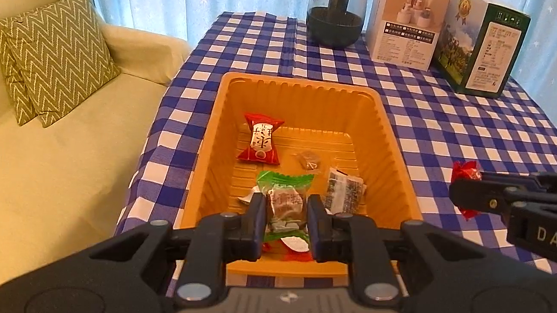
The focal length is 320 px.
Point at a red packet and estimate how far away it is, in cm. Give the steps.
Position in the image: (260, 142)
Edges: (258, 162), (264, 115)
Size in the image = √((264 - 258)² + (162 - 115)²) = 47 px
Physical size ≈ 6.1 cm
Depth = focal length · physical size / size in the image = 320 · 6.1 / 47 = 41.5 cm
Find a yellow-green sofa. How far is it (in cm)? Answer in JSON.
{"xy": [40, 160], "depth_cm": 72.1}
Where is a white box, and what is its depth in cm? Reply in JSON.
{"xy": [407, 22], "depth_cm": 59.6}
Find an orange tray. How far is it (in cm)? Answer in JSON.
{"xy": [387, 126], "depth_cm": 38.0}
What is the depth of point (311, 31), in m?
0.675
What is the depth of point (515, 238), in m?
0.115
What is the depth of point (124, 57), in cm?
107.2
